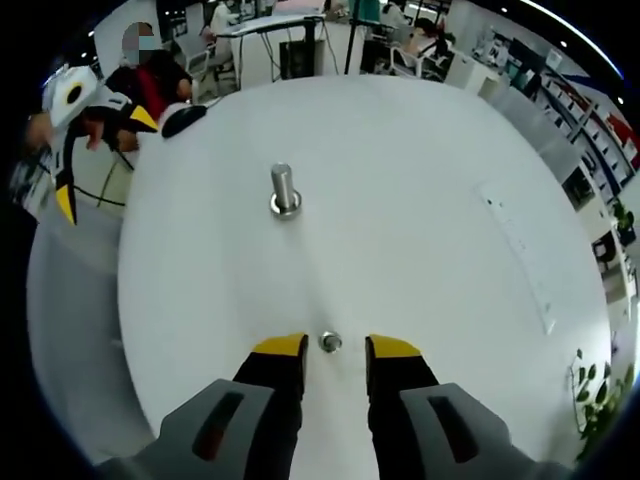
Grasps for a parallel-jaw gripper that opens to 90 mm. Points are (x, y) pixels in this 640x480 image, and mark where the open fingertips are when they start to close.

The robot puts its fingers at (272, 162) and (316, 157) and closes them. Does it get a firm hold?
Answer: No

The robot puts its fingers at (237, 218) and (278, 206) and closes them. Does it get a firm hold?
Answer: No

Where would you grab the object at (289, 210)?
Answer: [[264, 194], [303, 187]]

